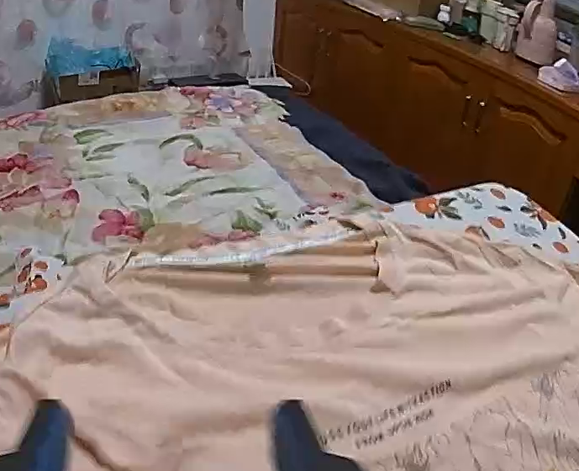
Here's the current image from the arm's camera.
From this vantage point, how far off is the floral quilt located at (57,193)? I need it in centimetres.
Around 92.5 centimetres.
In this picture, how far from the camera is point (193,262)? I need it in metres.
Its depth is about 0.364 metres.
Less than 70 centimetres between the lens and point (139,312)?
Yes
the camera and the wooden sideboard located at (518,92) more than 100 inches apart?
No
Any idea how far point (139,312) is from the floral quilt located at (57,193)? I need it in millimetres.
711 millimetres or so.
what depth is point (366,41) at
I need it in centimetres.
184.0 centimetres, roughly.
